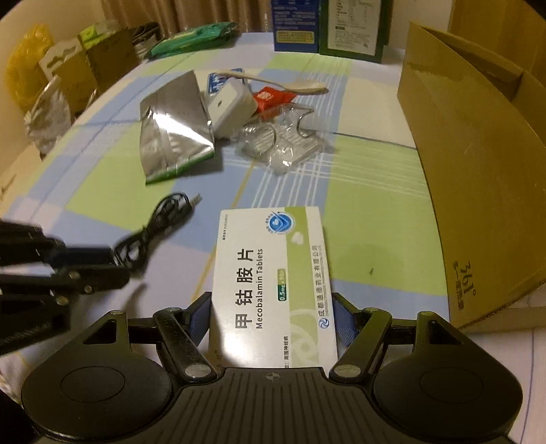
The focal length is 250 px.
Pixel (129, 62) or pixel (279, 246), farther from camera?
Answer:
pixel (129, 62)
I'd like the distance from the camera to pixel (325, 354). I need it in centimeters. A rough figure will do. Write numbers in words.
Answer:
eleven centimetres
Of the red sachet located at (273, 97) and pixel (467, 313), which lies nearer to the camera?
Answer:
pixel (467, 313)
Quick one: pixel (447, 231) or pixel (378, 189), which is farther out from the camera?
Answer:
pixel (378, 189)
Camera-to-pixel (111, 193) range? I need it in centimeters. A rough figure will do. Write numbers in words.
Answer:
twenty-four centimetres
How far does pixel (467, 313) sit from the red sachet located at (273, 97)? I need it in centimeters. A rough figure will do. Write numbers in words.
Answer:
twenty-nine centimetres
